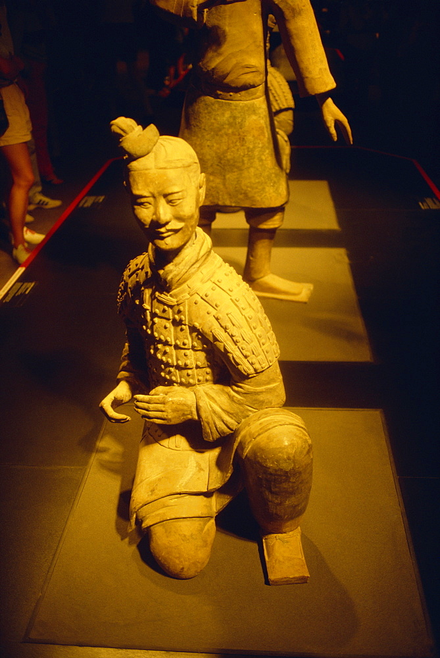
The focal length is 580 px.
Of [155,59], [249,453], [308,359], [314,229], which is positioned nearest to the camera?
[249,453]

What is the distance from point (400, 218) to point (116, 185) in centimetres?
249

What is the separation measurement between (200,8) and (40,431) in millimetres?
2048

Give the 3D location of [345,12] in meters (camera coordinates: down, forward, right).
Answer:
(-2.83, 5.17, 1.13)

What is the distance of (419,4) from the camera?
4.70 m

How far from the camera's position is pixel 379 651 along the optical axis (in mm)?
1821

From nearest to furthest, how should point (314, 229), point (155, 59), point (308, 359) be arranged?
point (308, 359)
point (314, 229)
point (155, 59)

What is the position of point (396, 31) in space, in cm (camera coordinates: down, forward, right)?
(-263, 511, 156)

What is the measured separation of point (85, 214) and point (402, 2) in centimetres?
318

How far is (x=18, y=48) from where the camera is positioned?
418 centimetres

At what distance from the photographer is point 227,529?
221 cm

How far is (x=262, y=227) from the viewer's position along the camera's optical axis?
3.30m

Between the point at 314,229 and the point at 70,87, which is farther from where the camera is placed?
the point at 70,87

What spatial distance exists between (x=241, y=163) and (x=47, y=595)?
212 centimetres

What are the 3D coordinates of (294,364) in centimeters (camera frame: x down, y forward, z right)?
(19, 309, 40)

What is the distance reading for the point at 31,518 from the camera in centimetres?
232

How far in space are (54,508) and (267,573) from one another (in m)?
0.91

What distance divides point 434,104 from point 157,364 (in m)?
4.36

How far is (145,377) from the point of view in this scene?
2242 millimetres

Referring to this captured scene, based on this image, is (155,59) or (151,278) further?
(155,59)

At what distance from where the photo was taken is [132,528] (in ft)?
6.58

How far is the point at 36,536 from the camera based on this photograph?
225 centimetres

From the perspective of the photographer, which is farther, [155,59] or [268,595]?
[155,59]
